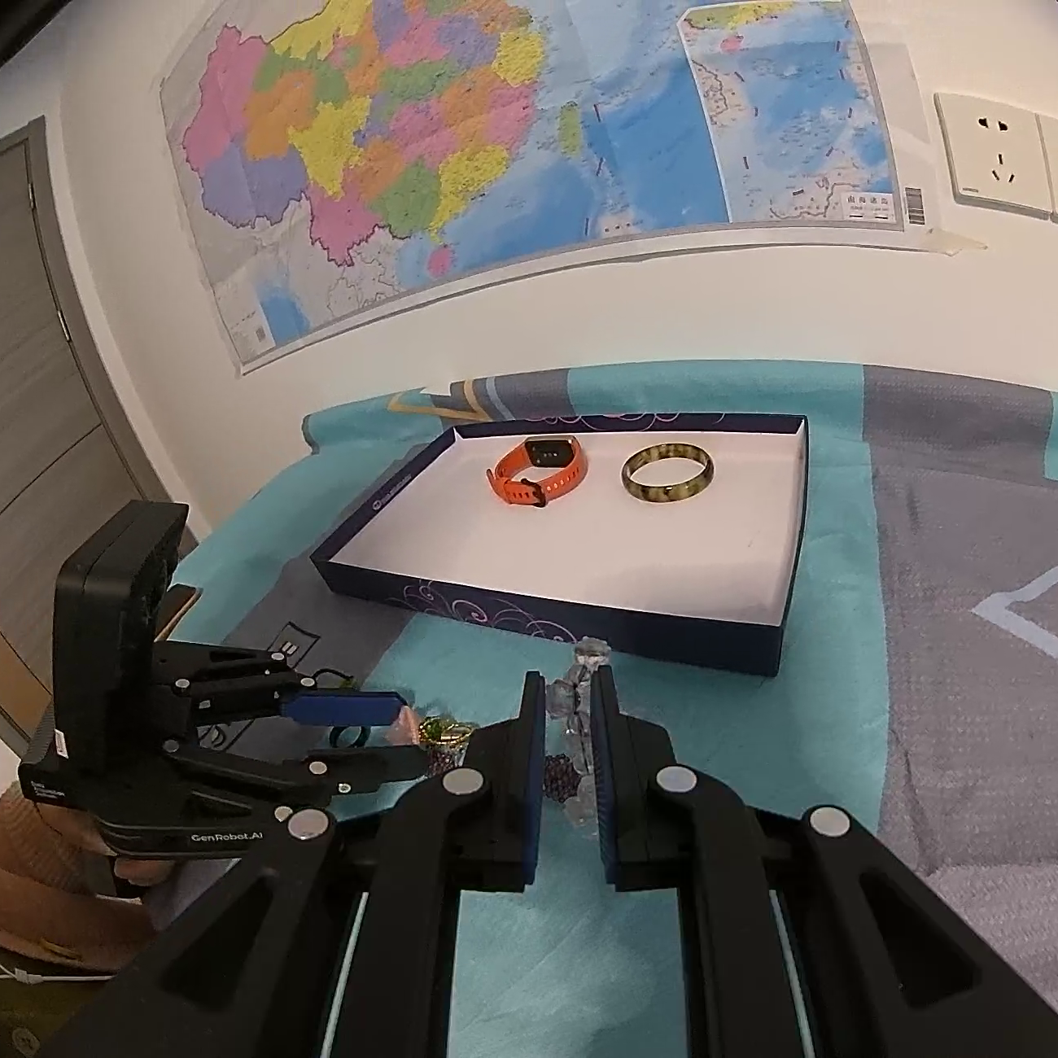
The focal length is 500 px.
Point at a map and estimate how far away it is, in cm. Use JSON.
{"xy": [364, 155], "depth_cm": 35.3}
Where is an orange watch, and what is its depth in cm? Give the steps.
Pixel: (549, 453)
Edge pixels: (496, 494), (580, 447)
Size in pixels = sqrt((580 - 496)^2 + (494 - 447)^2) = 96 px
Actual size: about 7.0 cm
Distance = focal length * actual size / size in pixels = 500 * 7.0 / 96 = 36.5 cm
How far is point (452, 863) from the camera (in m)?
0.060
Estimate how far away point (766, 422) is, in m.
0.306
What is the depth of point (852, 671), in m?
0.181
